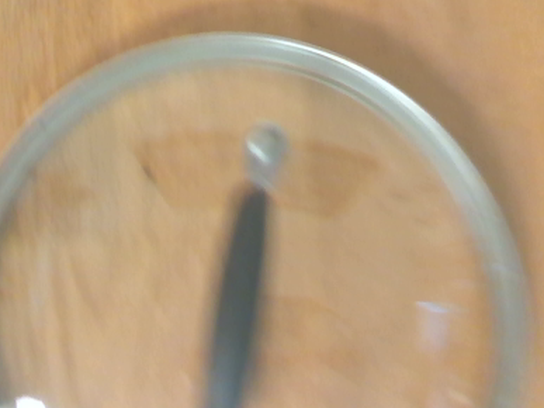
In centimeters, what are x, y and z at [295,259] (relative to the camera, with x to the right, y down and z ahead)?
(0.8, 1.8, 28.2)

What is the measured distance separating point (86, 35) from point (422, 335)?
15.0 cm

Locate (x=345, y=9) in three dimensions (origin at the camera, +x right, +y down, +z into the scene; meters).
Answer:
(0.025, -0.067, 0.290)

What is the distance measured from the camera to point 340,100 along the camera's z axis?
11.26 inches

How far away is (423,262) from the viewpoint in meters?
0.28

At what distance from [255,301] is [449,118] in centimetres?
8.9

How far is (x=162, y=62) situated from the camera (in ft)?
0.93

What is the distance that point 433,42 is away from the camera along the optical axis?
29.0 cm

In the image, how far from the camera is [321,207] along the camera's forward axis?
0.28 metres

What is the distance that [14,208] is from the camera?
11.01 inches

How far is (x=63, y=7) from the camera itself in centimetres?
28.7

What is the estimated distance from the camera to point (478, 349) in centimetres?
28.1

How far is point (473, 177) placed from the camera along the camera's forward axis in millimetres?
283

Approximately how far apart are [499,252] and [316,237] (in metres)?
0.06

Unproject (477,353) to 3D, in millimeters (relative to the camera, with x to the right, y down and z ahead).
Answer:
(66, 48, 281)

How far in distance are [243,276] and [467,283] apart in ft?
0.24
